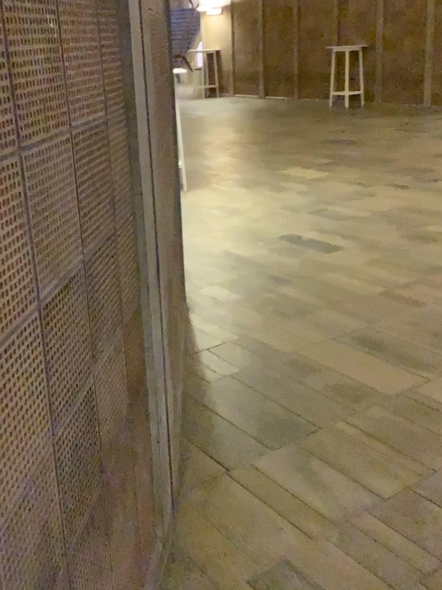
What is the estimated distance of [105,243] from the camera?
157 centimetres

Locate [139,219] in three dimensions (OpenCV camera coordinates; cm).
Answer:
(-21, -19, 186)

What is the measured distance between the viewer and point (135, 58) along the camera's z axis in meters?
1.72

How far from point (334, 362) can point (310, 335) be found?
1.07 feet

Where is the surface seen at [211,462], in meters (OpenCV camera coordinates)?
(-0.04, 0.60, 2.66)

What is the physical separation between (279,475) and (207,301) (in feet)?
5.59

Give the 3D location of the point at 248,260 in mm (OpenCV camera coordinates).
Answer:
(184, -230, 4800)

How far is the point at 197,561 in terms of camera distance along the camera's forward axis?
2.18m

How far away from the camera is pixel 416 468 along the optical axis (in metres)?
2.58

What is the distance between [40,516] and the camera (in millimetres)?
1208

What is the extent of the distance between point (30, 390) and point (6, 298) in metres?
0.18

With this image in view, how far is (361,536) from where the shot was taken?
225cm

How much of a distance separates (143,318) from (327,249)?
3.19 m

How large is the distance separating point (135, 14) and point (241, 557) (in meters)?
1.55

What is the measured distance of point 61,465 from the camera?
131cm

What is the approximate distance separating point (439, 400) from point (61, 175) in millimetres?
2202

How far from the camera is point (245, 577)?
211cm

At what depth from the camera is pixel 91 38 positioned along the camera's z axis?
4.71 ft
